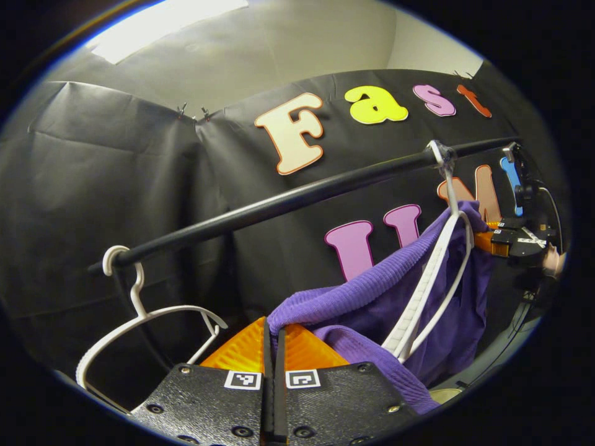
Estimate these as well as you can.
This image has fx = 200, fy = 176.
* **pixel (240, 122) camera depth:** 65.1 cm.
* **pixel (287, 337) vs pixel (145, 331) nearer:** Pixel (287, 337).
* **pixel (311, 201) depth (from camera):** 14.4 cm.
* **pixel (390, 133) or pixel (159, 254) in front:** Pixel (159, 254).
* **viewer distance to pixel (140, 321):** 12.5 cm.
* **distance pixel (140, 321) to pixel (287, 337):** 15.2 cm.
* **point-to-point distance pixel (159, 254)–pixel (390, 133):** 70.9 cm.
